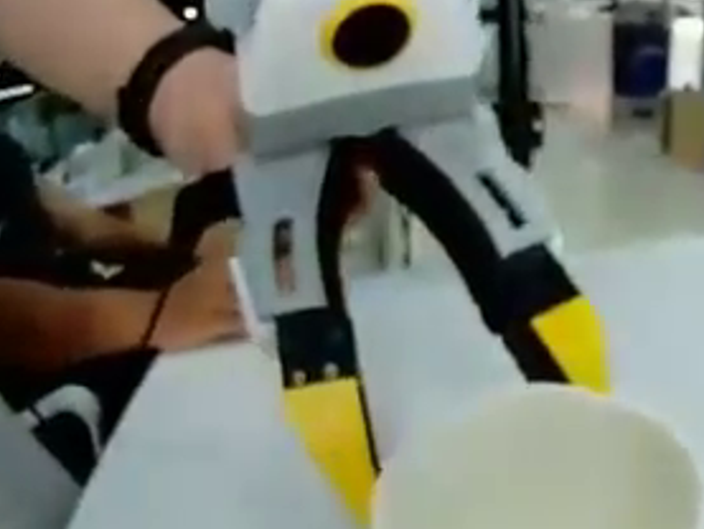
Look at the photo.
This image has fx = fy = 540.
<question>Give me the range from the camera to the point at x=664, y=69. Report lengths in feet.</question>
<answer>14.8 ft.</answer>
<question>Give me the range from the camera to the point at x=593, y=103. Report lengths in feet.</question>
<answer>16.5 ft.</answer>
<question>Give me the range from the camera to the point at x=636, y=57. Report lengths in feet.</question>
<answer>15.2 ft.</answer>
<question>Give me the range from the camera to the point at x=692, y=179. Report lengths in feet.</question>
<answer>12.6 ft.</answer>
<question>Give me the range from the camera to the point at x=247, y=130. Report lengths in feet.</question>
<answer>0.6 ft.</answer>
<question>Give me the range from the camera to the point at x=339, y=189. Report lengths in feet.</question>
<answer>0.6 ft.</answer>
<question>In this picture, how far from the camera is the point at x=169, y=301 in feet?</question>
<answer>1.7 ft.</answer>
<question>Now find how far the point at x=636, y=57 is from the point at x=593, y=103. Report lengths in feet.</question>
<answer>2.2 ft.</answer>
